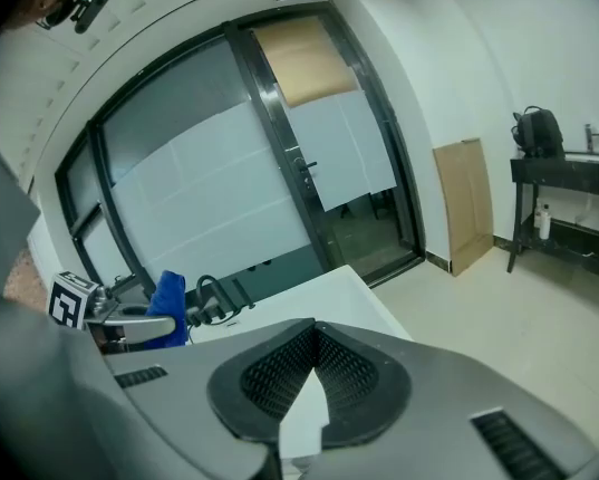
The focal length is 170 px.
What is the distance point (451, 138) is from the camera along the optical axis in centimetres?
80.7

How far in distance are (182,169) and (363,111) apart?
1466mm

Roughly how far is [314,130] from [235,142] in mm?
576

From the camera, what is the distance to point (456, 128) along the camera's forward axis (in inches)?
30.94

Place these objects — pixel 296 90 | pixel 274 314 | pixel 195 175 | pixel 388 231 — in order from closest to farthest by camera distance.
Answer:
pixel 274 314 → pixel 296 90 → pixel 195 175 → pixel 388 231

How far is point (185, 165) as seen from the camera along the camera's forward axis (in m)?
1.142

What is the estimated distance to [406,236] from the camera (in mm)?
1362

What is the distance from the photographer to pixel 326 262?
1.362m

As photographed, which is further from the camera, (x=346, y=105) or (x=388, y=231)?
(x=388, y=231)

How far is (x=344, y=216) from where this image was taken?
1282mm

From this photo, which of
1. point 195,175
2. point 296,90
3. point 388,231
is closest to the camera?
point 296,90

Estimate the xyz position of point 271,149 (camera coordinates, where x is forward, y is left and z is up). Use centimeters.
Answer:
(110.6, 20.6, 63.6)

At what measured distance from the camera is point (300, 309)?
0.871 m

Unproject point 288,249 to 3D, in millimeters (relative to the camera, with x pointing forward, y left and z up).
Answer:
(1359, 91, -76)

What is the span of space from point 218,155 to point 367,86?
127.8 cm

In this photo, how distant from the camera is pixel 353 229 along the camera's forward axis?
1.318 m

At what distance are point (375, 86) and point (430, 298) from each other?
1.704 meters

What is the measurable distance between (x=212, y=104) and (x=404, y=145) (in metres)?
1.527

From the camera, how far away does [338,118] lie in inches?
42.14

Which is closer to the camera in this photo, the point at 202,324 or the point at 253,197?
the point at 202,324

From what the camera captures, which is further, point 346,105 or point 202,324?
point 346,105

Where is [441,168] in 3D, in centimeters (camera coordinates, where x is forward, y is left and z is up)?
(84.6, -93.1, 48.6)

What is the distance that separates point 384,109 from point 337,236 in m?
1.084
